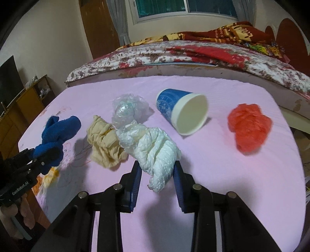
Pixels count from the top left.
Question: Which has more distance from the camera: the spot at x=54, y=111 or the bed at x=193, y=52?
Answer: spot at x=54, y=111

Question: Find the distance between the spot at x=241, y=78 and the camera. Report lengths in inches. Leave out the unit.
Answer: 12.6

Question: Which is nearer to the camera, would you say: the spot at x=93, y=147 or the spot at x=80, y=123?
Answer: spot at x=93, y=147

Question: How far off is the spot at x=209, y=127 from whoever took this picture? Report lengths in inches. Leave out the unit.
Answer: 7.9

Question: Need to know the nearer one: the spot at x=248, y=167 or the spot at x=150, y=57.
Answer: spot at x=248, y=167

